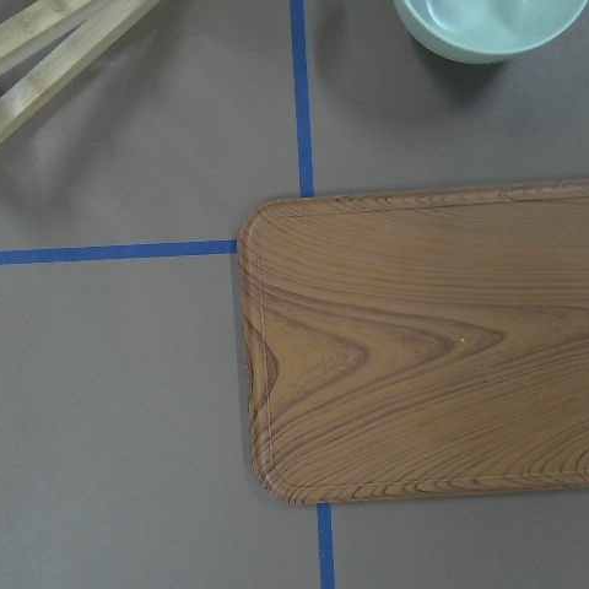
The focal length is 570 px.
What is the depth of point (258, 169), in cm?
42.7
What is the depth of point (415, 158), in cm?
42.5
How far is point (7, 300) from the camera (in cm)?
42.7
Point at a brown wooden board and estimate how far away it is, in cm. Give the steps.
Location: (433, 331)
Opposite edges: (428, 192), (447, 495)
Apparent size = sqrt((447 - 428)^2 + (495 - 192)^2) = 304 px
Actual size: about 21.7 cm
Distance = focal length * actual size / apparent size = 570 * 21.7 / 304 = 40.7 cm
